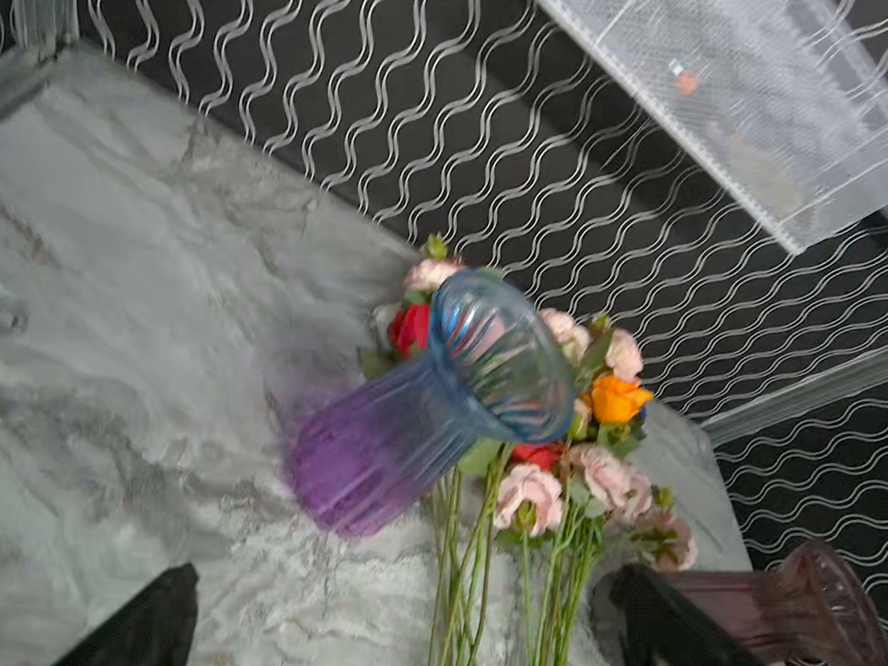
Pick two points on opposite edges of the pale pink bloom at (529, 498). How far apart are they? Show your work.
Actual size ≈ 6.8 cm
Opposite edges: (499, 493), (562, 505)
Size in the image = sqrt((562 - 499)^2 + (505 - 493)^2) = 64 px
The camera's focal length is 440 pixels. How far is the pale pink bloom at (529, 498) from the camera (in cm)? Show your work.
Depth = focal length * actual size / size in the image = 440 * 6.8 / 64 = 46.8 cm
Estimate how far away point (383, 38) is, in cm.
46.9
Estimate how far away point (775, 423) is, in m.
0.83
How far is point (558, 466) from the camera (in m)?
0.49
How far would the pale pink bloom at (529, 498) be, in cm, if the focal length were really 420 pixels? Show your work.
Depth = focal length * actual size / size in the image = 420 * 6.8 / 64 = 44.6 cm
